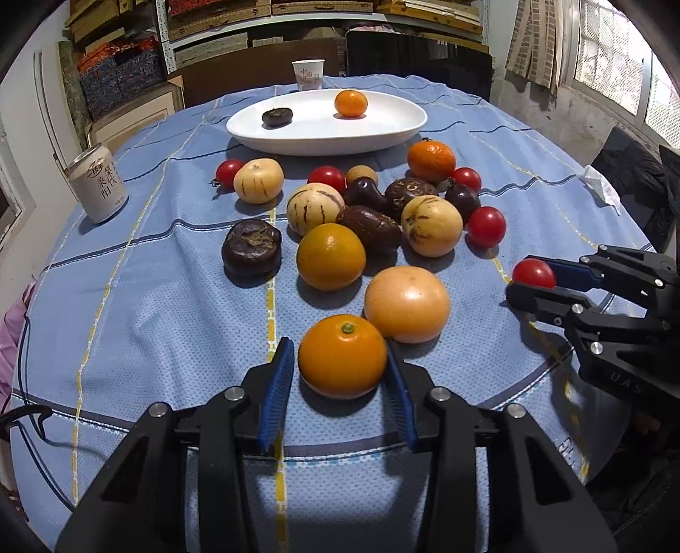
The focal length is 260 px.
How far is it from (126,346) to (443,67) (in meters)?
1.750

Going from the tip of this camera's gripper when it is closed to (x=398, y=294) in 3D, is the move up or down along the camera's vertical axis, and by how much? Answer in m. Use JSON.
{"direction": "up", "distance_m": 0.029}

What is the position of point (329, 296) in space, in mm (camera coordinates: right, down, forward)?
(-4, 9, 151)

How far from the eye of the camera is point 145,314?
140 mm

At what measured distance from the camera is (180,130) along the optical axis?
15.44 inches

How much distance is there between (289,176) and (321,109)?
20.5 cm

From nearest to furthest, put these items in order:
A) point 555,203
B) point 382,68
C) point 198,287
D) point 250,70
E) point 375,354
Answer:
point 375,354
point 198,287
point 555,203
point 250,70
point 382,68

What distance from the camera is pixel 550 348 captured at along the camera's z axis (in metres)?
0.115

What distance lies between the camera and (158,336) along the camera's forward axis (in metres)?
0.129

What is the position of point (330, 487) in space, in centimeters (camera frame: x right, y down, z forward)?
(-0.3, 8.7, 8.5)

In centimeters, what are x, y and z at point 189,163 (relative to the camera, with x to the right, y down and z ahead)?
(-18.8, -15.0, 27.4)

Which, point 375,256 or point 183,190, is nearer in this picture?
point 375,256

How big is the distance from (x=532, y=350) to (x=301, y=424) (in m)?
0.133

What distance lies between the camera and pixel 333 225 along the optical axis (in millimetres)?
140

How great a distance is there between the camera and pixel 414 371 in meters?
0.090

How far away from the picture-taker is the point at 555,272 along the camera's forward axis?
0.127 meters

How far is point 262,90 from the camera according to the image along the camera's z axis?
0.526 metres

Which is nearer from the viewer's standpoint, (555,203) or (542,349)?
(542,349)

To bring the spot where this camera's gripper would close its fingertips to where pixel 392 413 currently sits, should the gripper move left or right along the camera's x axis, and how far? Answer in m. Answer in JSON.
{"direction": "right", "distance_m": 0.026}

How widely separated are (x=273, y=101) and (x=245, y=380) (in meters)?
0.409

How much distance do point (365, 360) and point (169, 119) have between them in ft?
2.399

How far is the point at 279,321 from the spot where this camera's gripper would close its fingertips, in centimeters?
3.5

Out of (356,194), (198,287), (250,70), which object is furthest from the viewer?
(250,70)

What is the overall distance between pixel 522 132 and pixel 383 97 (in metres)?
0.278

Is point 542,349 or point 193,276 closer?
point 542,349

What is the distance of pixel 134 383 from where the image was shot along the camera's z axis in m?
0.110

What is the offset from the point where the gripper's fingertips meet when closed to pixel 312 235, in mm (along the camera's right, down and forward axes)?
(-12, -58, 5)
